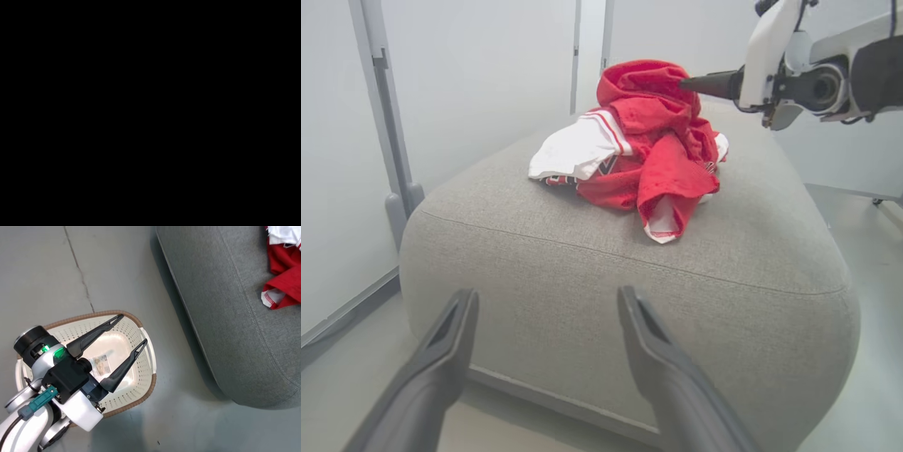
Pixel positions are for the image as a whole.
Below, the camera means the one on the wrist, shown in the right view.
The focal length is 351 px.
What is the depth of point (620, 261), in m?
0.353
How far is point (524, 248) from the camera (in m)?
0.388
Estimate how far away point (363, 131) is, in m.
0.629
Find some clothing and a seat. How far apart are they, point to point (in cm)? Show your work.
Clothing: at (654, 142), depth ≈ 37.5 cm
Seat: at (598, 285), depth ≈ 35.9 cm
Difference in the image plane ≈ 16.4 cm
Depth difference = 37.5 - 35.9 = 1.6 cm
Distance = sqrt(difference in the image plane^2 + depth difference^2) = sqrt(16.4^2 + 1.6^2) = 16.5 cm
